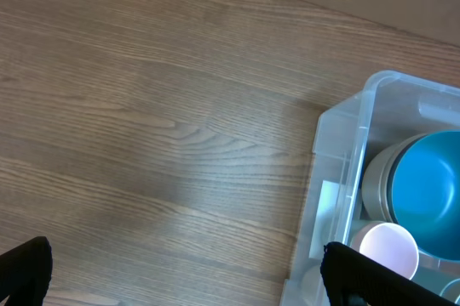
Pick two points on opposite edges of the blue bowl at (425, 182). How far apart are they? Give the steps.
Actual size ≈ 15.9 cm
Edge pixels: (424, 137), (424, 251)
Size in pixels = 251 - 137 = 114 px
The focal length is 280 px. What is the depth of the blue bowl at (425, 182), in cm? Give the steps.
Depth = focal length * actual size / size in pixels = 280 * 15.9 / 114 = 39.1 cm
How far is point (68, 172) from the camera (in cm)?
42.0
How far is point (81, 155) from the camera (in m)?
0.423
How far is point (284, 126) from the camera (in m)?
0.446
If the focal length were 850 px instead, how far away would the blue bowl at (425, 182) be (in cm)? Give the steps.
Depth = focal length * actual size / size in pixels = 850 * 15.9 / 114 = 118.6 cm
